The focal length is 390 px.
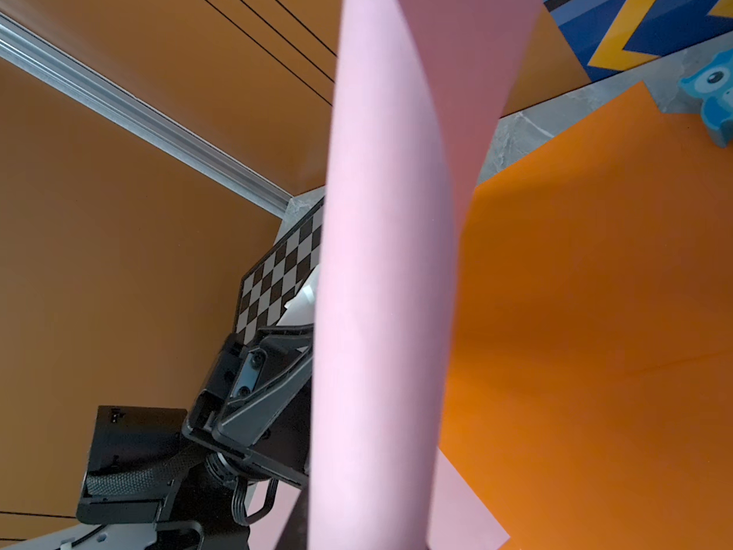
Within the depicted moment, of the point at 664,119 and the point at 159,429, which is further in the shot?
the point at 664,119

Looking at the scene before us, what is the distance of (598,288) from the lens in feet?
0.959

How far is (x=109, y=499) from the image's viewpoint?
0.810 ft

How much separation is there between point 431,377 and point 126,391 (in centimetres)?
77.6

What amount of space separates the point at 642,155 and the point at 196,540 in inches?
16.59

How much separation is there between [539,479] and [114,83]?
2.567 ft

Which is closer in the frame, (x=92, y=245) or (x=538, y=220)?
(x=538, y=220)

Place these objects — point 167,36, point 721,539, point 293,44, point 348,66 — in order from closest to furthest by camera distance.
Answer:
point 348,66 → point 721,539 → point 293,44 → point 167,36

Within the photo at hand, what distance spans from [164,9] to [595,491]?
0.608 meters

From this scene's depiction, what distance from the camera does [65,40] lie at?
574 millimetres

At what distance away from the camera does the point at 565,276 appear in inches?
12.35

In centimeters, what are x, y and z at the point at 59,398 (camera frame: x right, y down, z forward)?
(-50.1, 18.9, 61.8)

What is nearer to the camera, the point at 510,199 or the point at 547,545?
the point at 547,545

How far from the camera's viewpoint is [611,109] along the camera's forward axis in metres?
0.341

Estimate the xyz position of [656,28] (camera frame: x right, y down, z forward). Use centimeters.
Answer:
(23.2, -18.4, 32.8)

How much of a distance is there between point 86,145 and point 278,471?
677mm

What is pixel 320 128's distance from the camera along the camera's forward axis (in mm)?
593

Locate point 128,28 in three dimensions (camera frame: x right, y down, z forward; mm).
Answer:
(-315, -304, 513)

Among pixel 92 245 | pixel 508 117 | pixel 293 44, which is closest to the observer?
pixel 508 117

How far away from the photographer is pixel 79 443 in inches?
24.90

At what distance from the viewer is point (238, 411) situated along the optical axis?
205 millimetres

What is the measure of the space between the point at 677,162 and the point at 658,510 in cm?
21.2

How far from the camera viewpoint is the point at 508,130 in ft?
1.378
